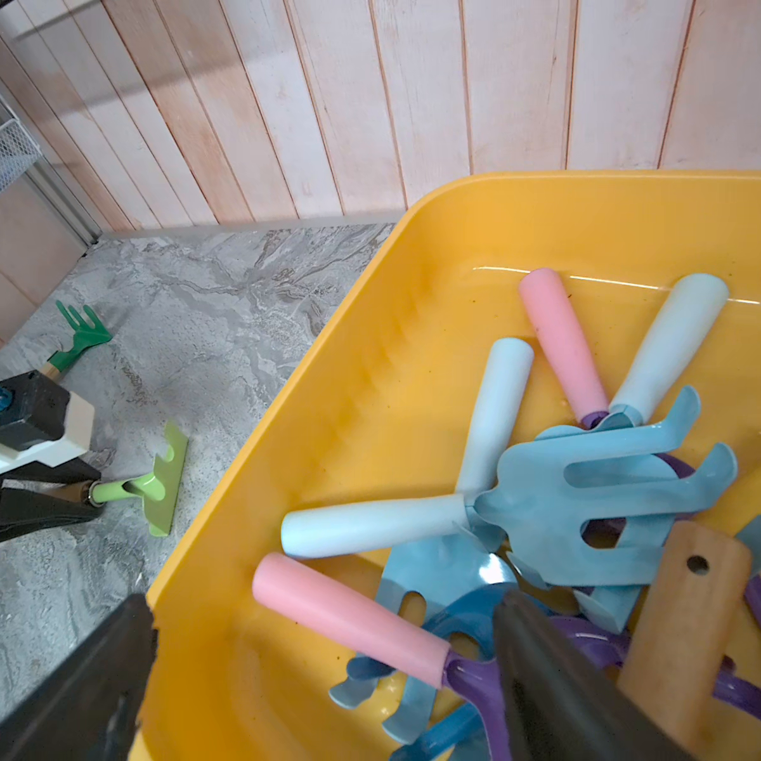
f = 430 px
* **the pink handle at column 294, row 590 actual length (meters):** 0.099
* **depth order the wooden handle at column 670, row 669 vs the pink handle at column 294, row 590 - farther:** pink handle
